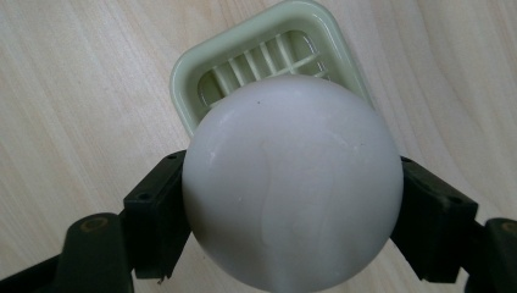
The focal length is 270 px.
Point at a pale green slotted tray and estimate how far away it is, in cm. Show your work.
Location: (288, 42)
Endpoints: (170, 80), (348, 49)
Span in the image = √((348 - 170)² + (80 - 49)²) = 181 px
Actual span ≈ 8.2 cm
Depth = focal length × actual span / span in the image = 270 × 8.2 / 181 = 12.2 cm
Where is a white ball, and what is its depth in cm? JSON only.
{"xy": [293, 167], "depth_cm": 6.6}
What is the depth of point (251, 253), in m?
0.07
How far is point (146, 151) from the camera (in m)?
0.16
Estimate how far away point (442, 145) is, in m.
0.16
